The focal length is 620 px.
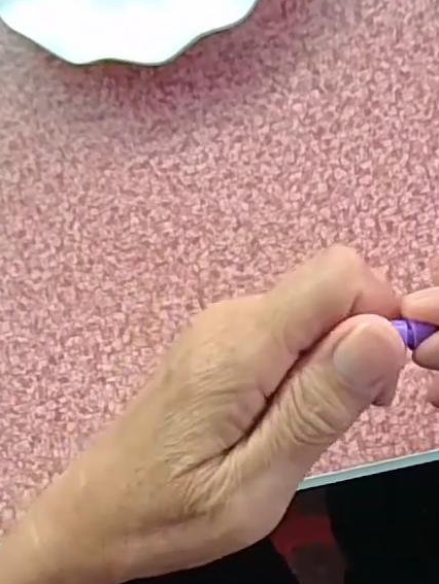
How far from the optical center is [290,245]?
329mm

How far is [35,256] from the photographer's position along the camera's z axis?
35.5 cm

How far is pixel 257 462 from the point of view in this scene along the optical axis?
0.529 feet

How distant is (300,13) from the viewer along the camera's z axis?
35.2 centimetres

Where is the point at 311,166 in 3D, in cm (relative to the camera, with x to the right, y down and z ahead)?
(5.0, -6.4, 33.4)

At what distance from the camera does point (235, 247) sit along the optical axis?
0.334 metres

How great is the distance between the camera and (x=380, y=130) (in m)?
0.331

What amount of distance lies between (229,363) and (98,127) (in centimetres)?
23.7

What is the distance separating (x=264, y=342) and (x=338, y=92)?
8.63 inches

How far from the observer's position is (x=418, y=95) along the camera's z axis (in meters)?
0.331

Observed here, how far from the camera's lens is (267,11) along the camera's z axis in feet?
1.166

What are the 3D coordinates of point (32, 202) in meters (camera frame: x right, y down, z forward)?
(-0.103, -0.047, 0.361)

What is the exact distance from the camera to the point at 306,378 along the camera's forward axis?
0.531ft

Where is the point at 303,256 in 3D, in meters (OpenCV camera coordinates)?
(0.045, -0.016, 0.326)
